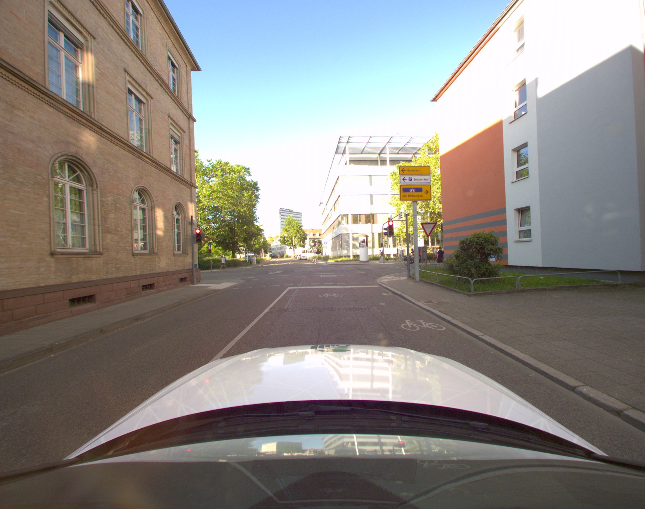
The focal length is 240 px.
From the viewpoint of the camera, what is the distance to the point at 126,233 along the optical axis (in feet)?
29.7

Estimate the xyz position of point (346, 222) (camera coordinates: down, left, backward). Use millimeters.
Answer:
(-5925, -3830, -47732)

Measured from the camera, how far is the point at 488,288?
7.78 metres

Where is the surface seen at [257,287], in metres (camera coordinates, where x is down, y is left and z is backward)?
(1.74, 3.50, -12.18)

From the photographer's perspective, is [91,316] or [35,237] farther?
[91,316]

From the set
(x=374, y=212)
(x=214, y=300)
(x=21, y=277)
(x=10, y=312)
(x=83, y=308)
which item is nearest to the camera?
(x=10, y=312)

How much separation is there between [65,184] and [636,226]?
16983mm

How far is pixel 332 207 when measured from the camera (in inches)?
2364

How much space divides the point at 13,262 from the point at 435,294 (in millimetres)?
11220

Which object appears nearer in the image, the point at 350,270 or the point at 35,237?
the point at 35,237

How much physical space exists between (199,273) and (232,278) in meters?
3.25

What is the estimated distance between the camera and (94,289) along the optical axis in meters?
7.47

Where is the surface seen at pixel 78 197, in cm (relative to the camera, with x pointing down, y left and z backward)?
(-176, 793, -770)

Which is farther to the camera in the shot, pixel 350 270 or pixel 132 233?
pixel 350 270

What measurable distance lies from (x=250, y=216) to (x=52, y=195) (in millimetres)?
28522

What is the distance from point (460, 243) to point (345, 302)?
16.4 feet

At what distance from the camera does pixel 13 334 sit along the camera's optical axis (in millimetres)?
5277

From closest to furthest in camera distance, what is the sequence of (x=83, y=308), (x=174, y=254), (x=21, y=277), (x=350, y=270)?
(x=21, y=277) < (x=83, y=308) < (x=174, y=254) < (x=350, y=270)

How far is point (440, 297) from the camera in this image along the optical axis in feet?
25.4

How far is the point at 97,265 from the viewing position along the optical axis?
7786 mm

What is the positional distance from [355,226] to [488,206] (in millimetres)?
34619

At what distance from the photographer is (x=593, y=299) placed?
603 centimetres

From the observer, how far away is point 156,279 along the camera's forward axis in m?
10.7
